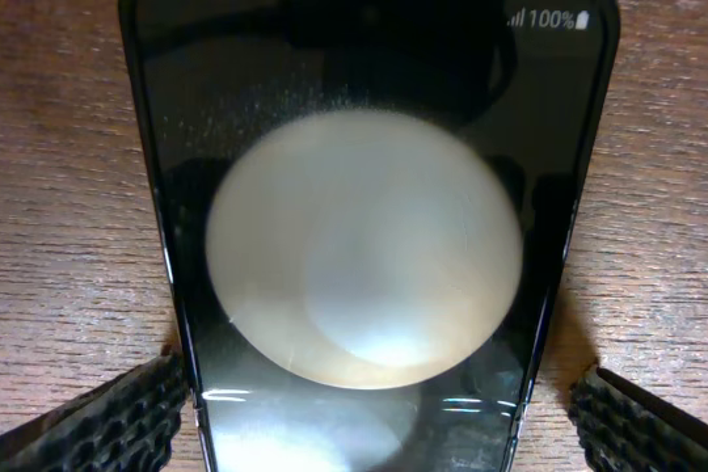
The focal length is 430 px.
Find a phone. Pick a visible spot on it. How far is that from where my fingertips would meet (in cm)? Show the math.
Where the fingertips would meet: pixel (383, 387), depth ~ 9.5 cm
Phone: pixel (489, 67), depth ~ 6.6 cm
Ahead = object depth - fingertip depth = 6.6 - 9.5 = -2.9 cm
Right of the fingertips ~ 1.7 cm
Down from the fingertips ~ -6.0 cm
Total distance = sqrt(ahead**2 + right**2 + down**2) = sqrt((-2.9)**2 + 1.7**2 + (-6.0)**2) = 6.9 cm
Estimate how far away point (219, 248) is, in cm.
7.7
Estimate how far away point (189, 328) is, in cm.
8.6
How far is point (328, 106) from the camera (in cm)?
6.8
